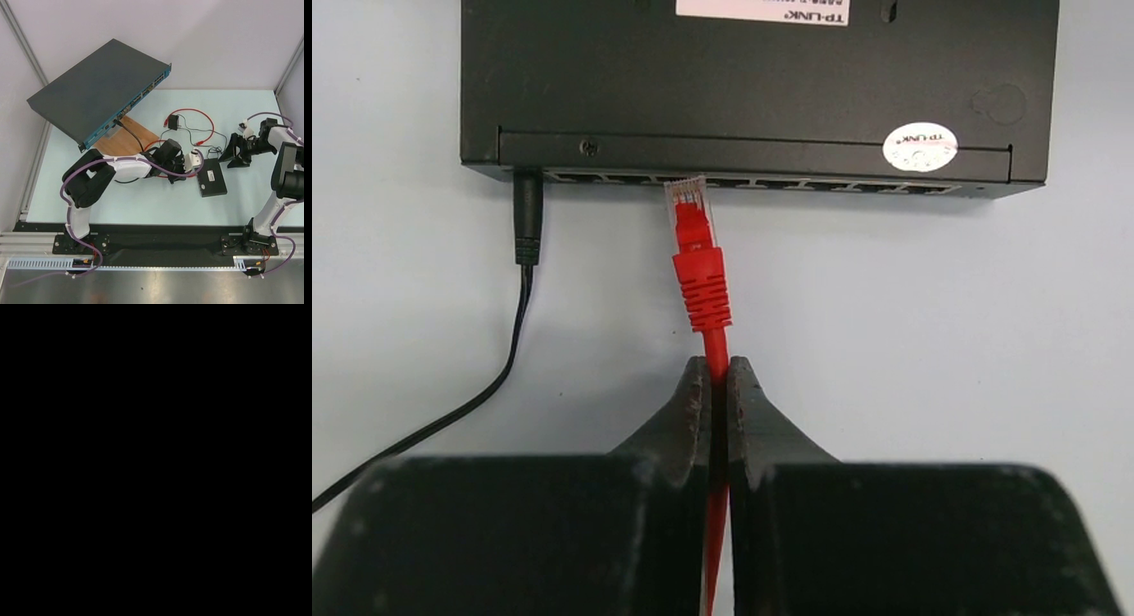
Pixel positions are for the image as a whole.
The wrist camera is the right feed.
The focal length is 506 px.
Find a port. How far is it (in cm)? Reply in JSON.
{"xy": [686, 177], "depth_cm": 13.7}
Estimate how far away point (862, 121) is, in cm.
13.3
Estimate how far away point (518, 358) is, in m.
0.158
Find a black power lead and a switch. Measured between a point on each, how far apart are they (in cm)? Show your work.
Black power lead: pixel (527, 218), depth ≈ 14.3 cm
Switch: pixel (762, 77), depth ≈ 13.1 cm
Gap across the image ≈ 7.4 cm
Depth gap = 14.3 - 13.1 = 1.2 cm
Straight-line distance = sqrt(gap across the image^2 + depth gap^2) = sqrt(7.4^2 + 1.2^2) = 7.5 cm
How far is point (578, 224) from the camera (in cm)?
15.7
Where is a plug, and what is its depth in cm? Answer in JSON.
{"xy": [699, 245], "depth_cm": 13.2}
